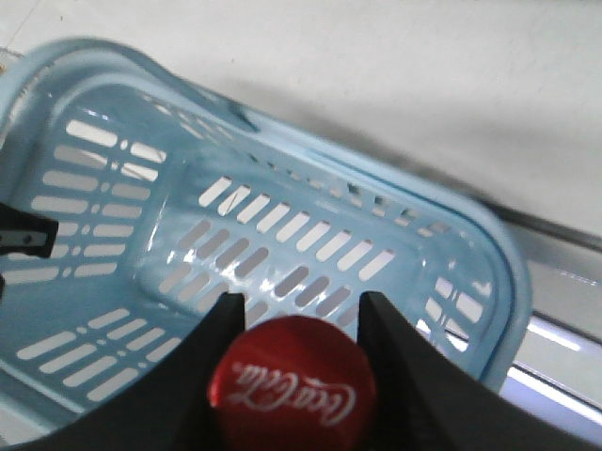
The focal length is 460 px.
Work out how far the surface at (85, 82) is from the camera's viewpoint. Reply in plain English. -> In camera coordinates, the surface at (85, 82) has a depth of 24.1 centimeters.
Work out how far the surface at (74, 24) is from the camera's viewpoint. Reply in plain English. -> In camera coordinates, the surface at (74, 24) has a depth of 57.1 centimeters.
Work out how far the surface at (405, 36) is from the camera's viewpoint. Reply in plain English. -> In camera coordinates, the surface at (405, 36) has a depth of 31.0 centimeters.
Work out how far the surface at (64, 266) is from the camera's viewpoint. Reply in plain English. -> In camera coordinates, the surface at (64, 266) has a depth of 30.9 centimeters.
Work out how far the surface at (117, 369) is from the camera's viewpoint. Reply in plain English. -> In camera coordinates, the surface at (117, 369) has a depth of 29.7 centimeters.
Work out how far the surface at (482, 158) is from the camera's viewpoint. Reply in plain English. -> In camera coordinates, the surface at (482, 158) has a depth of 24.8 centimeters.
